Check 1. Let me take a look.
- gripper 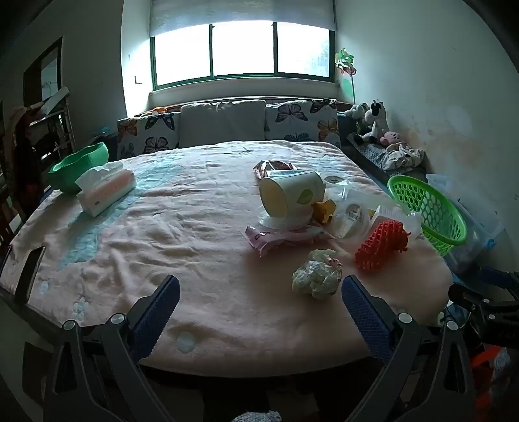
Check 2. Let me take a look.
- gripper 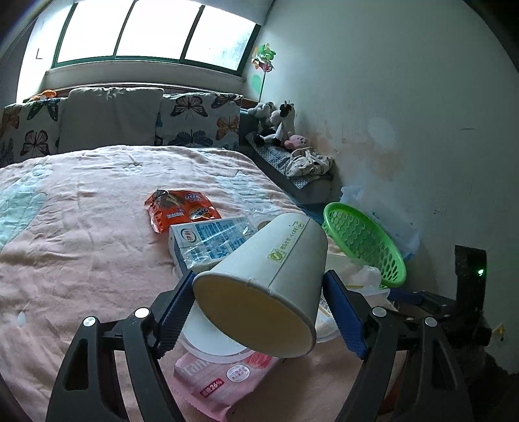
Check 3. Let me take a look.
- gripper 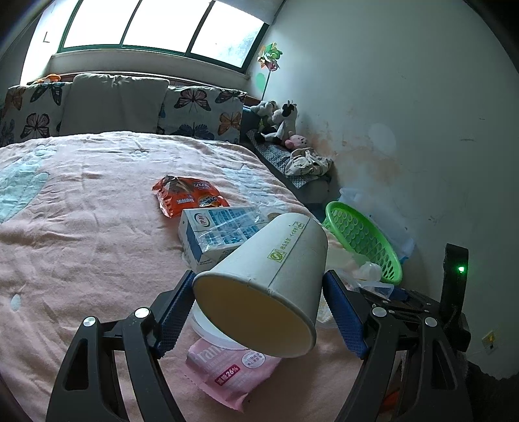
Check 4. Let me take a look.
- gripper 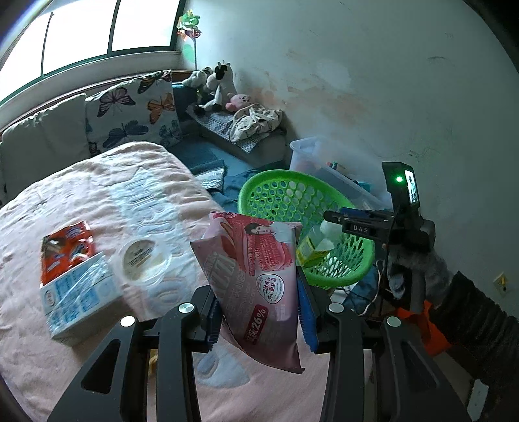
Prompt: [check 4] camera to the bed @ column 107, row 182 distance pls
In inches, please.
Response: It's 12.0 in away.

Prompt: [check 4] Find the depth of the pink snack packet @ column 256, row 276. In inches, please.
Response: Looks like 3.7 in.

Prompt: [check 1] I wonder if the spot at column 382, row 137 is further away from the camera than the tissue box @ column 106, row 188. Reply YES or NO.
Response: YES

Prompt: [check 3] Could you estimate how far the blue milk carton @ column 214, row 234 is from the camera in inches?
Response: Roughly 8.0 in from the viewpoint.

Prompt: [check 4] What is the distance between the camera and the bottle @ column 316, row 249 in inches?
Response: Roughly 12.4 in.

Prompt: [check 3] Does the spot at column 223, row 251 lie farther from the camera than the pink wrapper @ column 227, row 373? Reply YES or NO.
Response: YES

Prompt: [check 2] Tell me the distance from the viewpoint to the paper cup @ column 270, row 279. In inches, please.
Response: That's 3.0 in.

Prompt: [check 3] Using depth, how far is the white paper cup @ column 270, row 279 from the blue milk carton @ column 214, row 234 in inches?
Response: ~5.4 in

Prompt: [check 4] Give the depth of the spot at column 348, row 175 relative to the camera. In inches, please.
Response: It's 35.3 in away.

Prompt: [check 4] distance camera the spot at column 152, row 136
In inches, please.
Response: It's about 36.8 in away.

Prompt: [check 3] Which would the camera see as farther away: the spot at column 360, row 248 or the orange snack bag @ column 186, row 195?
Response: Looks like the spot at column 360, row 248.

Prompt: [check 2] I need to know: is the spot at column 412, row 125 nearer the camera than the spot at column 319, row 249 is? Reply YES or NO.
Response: NO

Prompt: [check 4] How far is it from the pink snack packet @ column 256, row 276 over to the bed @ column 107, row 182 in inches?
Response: Looks like 15.0 in.

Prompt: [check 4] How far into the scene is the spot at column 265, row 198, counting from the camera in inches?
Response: Estimated at 16.9 in.

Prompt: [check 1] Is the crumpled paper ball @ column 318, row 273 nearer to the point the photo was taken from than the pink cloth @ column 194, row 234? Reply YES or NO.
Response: YES

